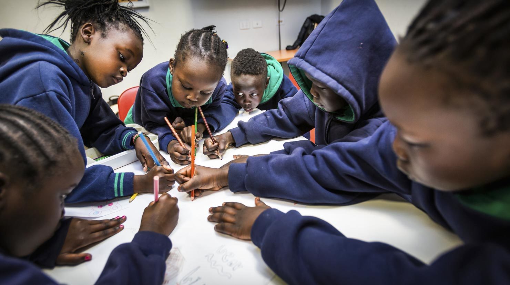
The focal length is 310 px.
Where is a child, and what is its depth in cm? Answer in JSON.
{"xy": [184, 92], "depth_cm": 84.6}
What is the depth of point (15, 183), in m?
0.383
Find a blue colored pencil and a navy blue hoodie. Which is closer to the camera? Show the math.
Blue colored pencil: pixel (149, 148), depth ≈ 66.8 cm
Navy blue hoodie: pixel (170, 108), depth ≈ 95.2 cm
Compare the depths: 66.8 < 95.2
Answer: blue colored pencil
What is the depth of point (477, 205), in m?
0.358
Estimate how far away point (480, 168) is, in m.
0.329
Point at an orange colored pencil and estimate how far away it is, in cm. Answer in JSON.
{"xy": [193, 158], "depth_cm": 64.3}
